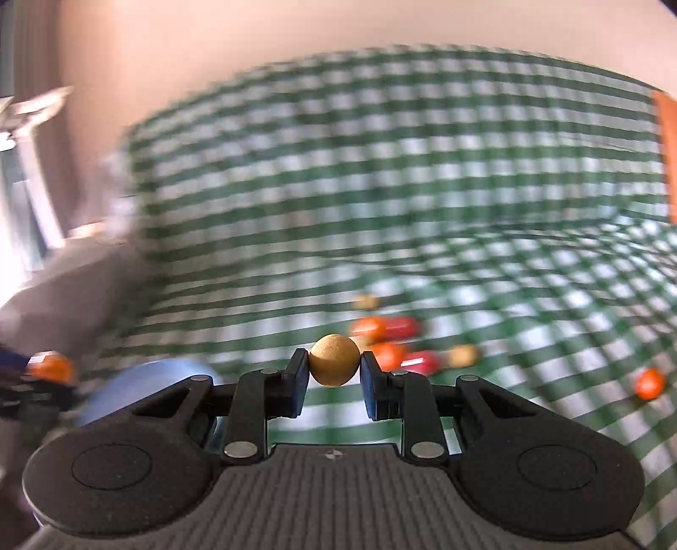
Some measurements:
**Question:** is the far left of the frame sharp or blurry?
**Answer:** It's blurry, with a bright washed-out patch at the edge.

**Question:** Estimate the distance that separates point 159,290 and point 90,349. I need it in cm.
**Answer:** ~21.9 centimeters.

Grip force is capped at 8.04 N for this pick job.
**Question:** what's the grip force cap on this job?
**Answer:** The grip force cap is 8.04 N.

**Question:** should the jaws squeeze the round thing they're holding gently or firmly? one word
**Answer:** Gently

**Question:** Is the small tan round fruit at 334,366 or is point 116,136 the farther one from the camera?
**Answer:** Point 116,136.

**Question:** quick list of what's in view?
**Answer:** A black gripper holding a tan round item, more tan, red and orange fruit-like items, a pale blue round dish-like object, and a green and white checked cloth.

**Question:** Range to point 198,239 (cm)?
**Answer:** ~66.1 centimeters.

